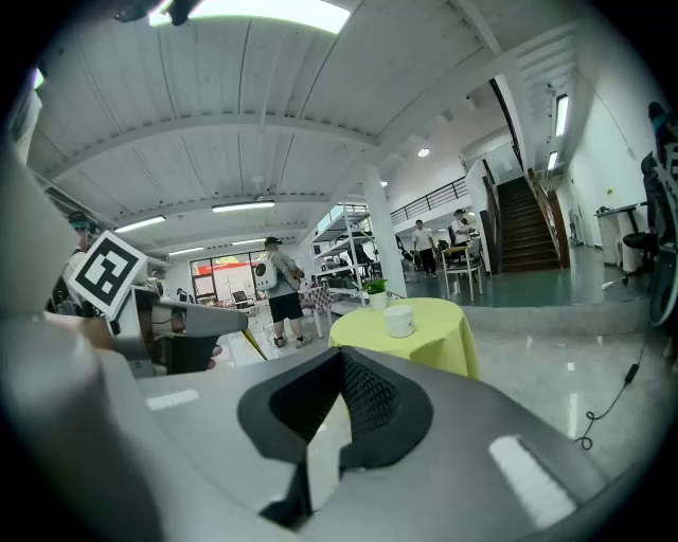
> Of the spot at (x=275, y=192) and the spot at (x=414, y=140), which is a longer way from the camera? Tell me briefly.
The spot at (x=414, y=140) is more distant.
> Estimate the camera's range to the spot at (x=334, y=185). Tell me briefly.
About 328 cm.
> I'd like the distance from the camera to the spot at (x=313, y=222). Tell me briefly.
About 473 cm from the camera.
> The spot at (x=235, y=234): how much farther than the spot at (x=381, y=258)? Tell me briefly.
194 cm.
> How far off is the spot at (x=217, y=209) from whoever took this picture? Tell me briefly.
It's roughly 240 cm from the lens.
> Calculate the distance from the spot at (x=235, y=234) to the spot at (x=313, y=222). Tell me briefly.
Close to 244 cm.
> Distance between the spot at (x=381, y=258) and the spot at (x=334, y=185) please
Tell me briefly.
Best guess: 204 cm.
